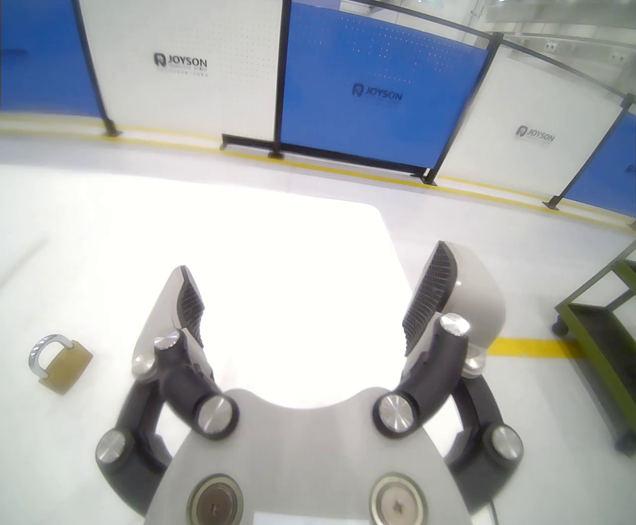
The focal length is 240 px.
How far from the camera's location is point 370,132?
6.498 feet

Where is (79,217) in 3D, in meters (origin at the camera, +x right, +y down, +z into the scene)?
(-0.399, -0.061, 0.380)

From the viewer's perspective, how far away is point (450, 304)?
8.2 centimetres

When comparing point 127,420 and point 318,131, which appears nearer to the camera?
point 127,420

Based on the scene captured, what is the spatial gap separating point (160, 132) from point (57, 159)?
0.77 m

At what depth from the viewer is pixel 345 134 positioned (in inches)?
78.58

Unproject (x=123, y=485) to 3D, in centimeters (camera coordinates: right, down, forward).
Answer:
(-5.0, 6.1, 5.6)

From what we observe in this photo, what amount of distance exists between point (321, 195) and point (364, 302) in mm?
1531

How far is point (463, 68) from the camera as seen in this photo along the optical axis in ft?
5.42

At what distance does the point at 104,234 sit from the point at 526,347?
1.66m

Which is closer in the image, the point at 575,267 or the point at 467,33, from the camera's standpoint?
the point at 467,33

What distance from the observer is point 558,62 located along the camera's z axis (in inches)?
61.88

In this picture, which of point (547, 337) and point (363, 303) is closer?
point (363, 303)

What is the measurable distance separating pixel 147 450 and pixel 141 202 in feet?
1.60

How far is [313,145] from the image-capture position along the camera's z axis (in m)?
2.07

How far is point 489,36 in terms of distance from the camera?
152.6 cm

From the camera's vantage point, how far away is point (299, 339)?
295mm
